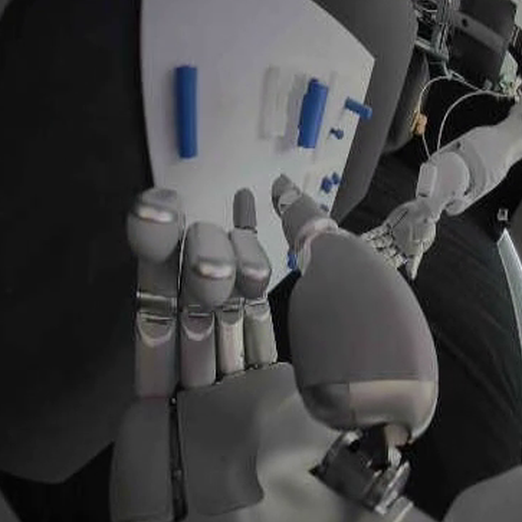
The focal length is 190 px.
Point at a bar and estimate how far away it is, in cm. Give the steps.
Location: (186, 112)
Opposite edges: (185, 66), (187, 158)
Size in the image = √((187 - 185)² + (158 - 66)²) = 92 px
Real size ≈ 5.0 cm
Depth = focal length · real size / size in the image = 190 · 5.0 / 92 = 10.3 cm
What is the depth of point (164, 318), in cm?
7.8
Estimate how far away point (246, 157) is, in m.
0.18
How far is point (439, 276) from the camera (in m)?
1.14
